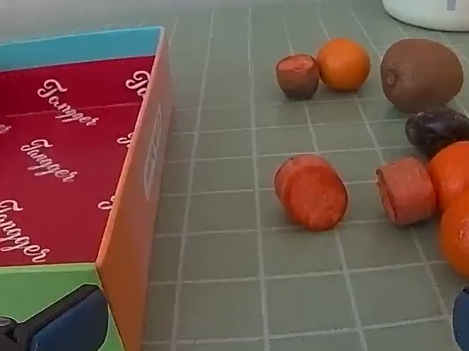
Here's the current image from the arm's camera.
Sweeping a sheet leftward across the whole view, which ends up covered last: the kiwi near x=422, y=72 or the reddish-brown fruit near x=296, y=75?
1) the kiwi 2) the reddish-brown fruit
2
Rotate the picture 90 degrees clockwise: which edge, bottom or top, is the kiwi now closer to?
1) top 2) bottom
2
